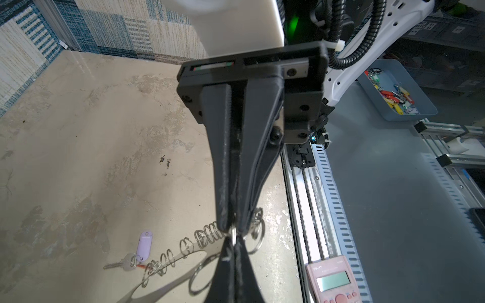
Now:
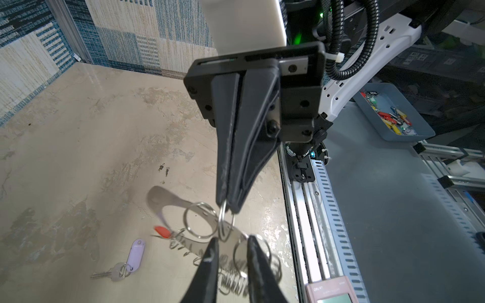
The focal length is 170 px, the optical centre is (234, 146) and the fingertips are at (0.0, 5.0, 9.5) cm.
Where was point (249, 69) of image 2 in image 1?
[250, 79]
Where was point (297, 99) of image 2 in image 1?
[298, 103]
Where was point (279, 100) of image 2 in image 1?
[283, 109]
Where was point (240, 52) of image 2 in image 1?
[232, 54]
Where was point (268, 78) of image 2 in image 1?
[273, 91]
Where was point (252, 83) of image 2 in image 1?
[255, 97]
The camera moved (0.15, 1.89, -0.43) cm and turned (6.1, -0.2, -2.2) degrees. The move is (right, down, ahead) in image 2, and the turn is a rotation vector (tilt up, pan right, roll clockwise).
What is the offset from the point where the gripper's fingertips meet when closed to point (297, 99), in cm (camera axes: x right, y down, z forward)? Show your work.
In image 1: (298, 103)
Lens distortion: small
Without the rotation = (298, 103) rotated by (-6.1, 0.2, 2.2) degrees = (299, 124)
Parallax in y = 124 - 99 = 25 px
Pixels from centre = 124 - 146 = -22 px
Depth = (focal length * move down - pixels from centre * move ahead) / parallax = (170 * 1.89 - (-22) * (-0.43)) / 25 = (321.3 - 9.46) / 25 = 311.84 / 25 = 12.5 cm
Right of the camera ≈ 4.7 cm
Down from the camera ≈ -3.3 cm
Offset = (right, down, depth) - fingertips = (4.7, -3.3, 12.5) - (0.0, 5.0, 9.5) = (4.7, -8.3, 3.0) cm
Between the fingers? no
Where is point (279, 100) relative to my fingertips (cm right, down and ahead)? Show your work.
In image 1: (283, 109)
Lens distortion: small
Without the rotation = (283, 109) rotated by (-6.1, 0.2, 2.2) degrees = (284, 129)
Parallax in y = 129 - 100 = 29 px
Pixels from centre = 129 - 146 = -17 px
Depth = (focal length * move down - pixels from centre * move ahead) / parallax = (170 * 1.89 - (-17) * (-0.43)) / 29 = (321.3 - 7.31) / 29 = 313.99 / 29 = 10.8 cm
Right of the camera ≈ 2.9 cm
Down from the camera ≈ -2.7 cm
Offset = (right, down, depth) - fingertips = (2.9, -2.7, 10.8) - (0.0, 5.0, 9.5) = (2.9, -7.7, 1.3) cm
Between the fingers? no
